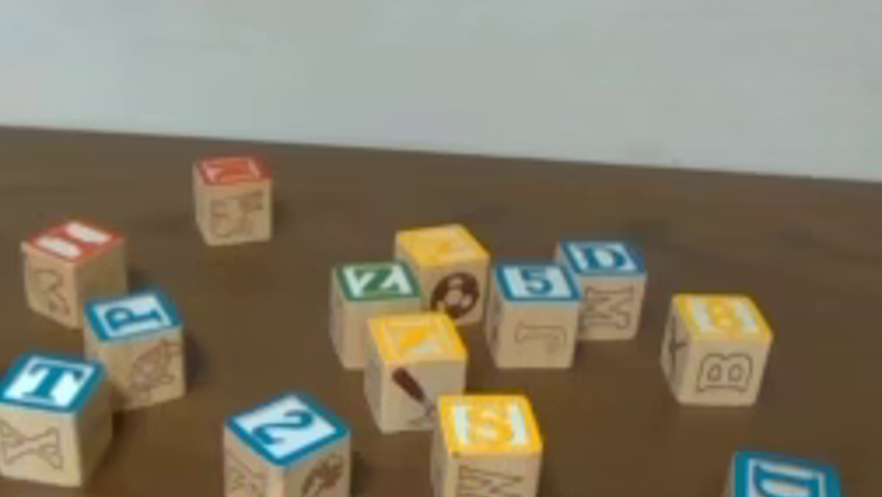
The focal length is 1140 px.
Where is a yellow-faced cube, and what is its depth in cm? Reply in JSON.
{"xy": [719, 327], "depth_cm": 40.7}
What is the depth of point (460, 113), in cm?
60.5
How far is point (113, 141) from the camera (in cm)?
61.3
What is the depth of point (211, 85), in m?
0.607
